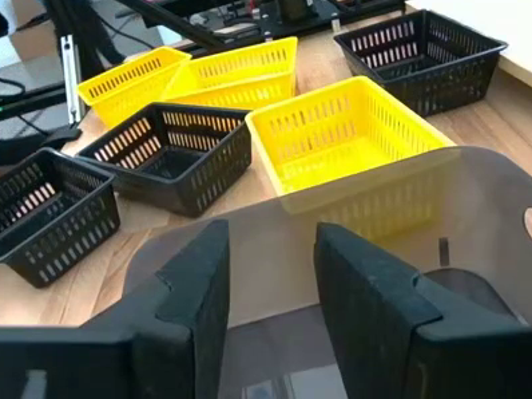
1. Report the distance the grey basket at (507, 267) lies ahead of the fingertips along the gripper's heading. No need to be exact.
4 in
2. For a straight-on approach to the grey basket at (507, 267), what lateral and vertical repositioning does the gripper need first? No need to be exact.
6 in right / 3 in down
